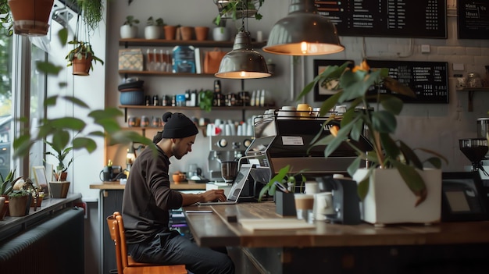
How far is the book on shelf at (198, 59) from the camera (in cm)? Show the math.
Edges: (197, 47), (199, 74)
Real size ~ 30.3 cm
Size in pixels = sqrt((199 - 197)**2 + (74 - 47)**2) = 27 px
Focal length ~ 540 px
Distance from the camera = focal length * real size / size in pixels = 540 * 30.3 / 27 = 606.0 cm
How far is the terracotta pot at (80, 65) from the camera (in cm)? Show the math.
Edges: (83, 55), (83, 76)
Real size ~ 18.0 cm
Size in pixels = 76 - 55 = 21 px
Distance from the camera = focal length * real size / size in pixels = 540 * 18.0 / 21 = 462.9 cm
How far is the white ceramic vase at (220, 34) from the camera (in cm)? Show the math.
Edges: (212, 33), (229, 33)
Real size ~ 20.2 cm
Size in pixels = 229 - 212 = 17 px
Distance from the camera = focal length * real size / size in pixels = 540 * 20.2 / 17 = 641.6 cm
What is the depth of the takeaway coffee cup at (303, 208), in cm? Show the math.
Edges: (304, 193), (304, 220)
Real size ~ 10.2 cm
Size in pixels = 220 - 193 = 27 px
Distance from the camera = focal length * real size / size in pixels = 540 * 10.2 / 27 = 204.0 cm
